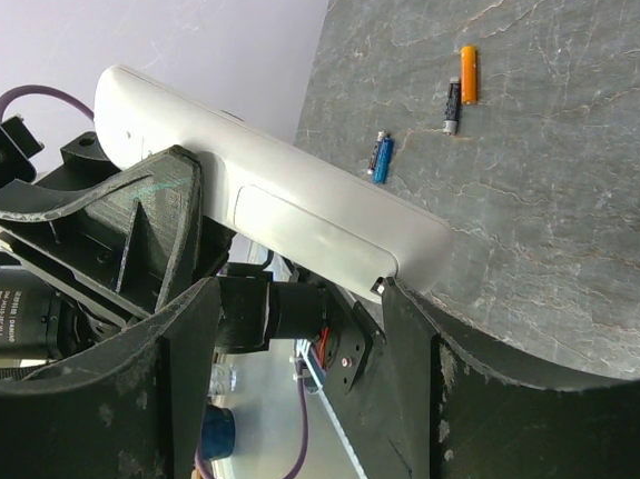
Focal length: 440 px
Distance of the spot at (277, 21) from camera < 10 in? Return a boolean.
false

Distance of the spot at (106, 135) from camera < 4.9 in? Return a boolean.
false

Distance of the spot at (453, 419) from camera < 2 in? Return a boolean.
false

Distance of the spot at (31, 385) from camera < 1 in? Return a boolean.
false

